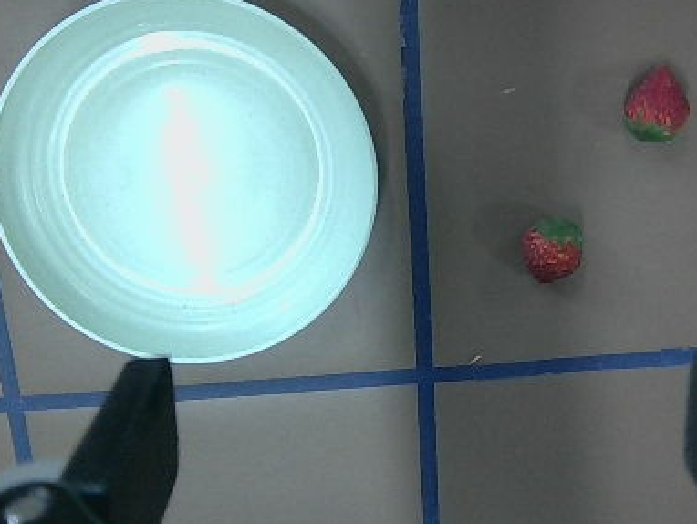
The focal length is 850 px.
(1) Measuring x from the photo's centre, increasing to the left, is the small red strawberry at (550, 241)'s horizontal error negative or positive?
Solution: negative
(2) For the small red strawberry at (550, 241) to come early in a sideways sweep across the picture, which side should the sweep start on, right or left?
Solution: right
